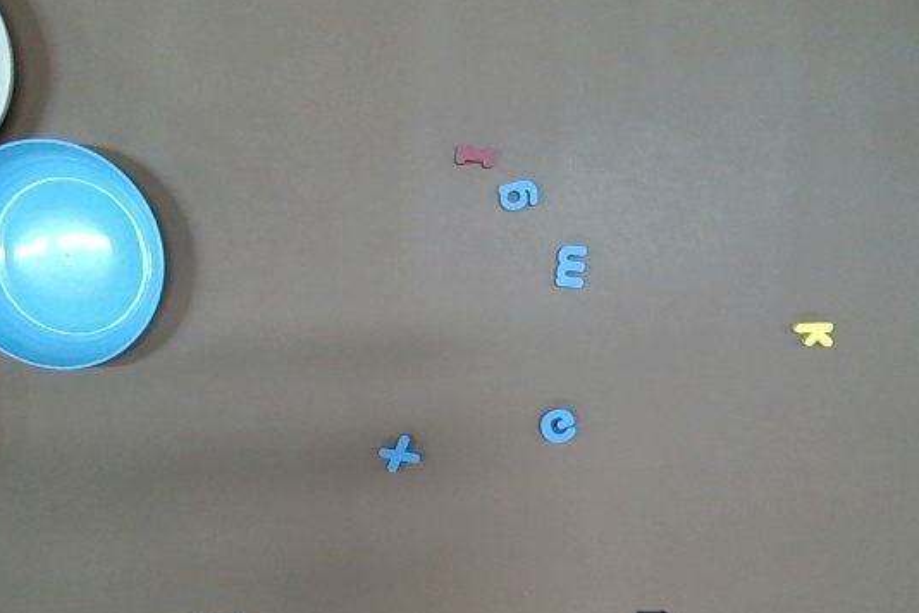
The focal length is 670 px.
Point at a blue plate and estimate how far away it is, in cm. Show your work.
Pixel: (50, 235)
Endpoints: (52, 140), (52, 367)
Span in the image = 367 - 140 = 227 px
Actual span ≈ 20.0 cm
Distance from the camera = focal length · actual span / span in the image = 670 · 20.0 / 227 = 59.0 cm
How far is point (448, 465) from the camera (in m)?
0.628
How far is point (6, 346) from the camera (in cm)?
60.2
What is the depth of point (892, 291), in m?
0.592
